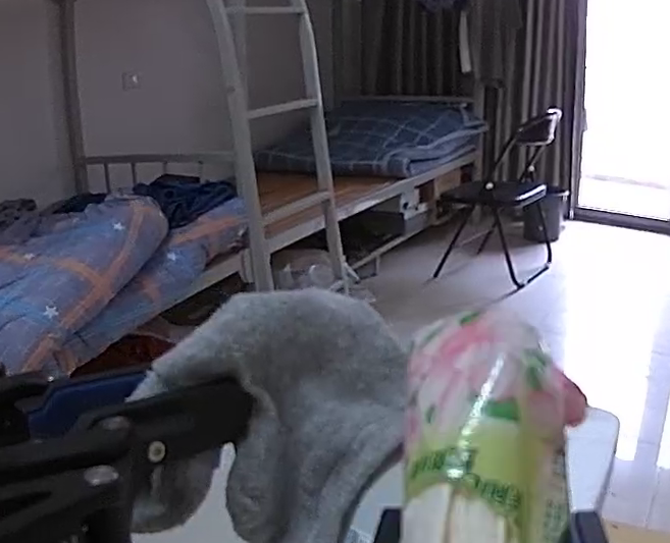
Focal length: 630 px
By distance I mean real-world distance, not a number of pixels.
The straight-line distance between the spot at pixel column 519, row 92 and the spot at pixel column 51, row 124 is 8.1 feet.
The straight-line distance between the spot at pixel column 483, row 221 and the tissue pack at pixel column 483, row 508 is 11.2 feet.
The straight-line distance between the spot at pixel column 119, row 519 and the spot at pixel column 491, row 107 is 11.8 feet.
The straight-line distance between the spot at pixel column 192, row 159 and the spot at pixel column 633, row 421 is 5.4 feet.
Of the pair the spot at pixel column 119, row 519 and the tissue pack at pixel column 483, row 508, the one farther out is the spot at pixel column 119, row 519.
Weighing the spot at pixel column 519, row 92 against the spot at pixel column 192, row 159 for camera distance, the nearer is the spot at pixel column 192, row 159.
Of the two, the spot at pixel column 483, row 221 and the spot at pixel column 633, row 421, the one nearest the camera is the spot at pixel column 633, row 421.
